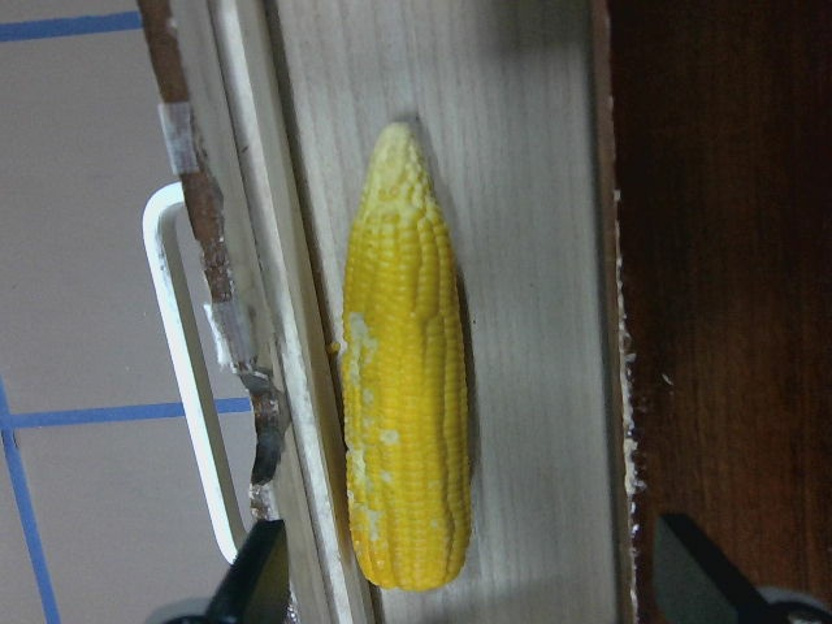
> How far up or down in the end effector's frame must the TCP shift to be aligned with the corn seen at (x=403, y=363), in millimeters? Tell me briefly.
You'd move 33 mm up.
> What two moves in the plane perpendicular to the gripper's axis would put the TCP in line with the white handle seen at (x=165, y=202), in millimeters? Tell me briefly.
You'd move 108 mm left and 91 mm up.
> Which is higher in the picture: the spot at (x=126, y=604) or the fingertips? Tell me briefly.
The fingertips are higher in the picture.
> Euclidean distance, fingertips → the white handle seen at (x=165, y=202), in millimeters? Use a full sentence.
Right now, the white handle seen at (x=165, y=202) is 160 mm from the gripper tips.
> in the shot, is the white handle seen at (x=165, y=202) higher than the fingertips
Yes.
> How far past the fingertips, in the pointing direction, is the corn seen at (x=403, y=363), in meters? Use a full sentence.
Measured along the approach axis, the fingertips are short of the corn seen at (x=403, y=363) by 0.06 m.
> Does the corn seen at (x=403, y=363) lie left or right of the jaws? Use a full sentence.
From the hand's current position, the corn seen at (x=403, y=363) is to the left.
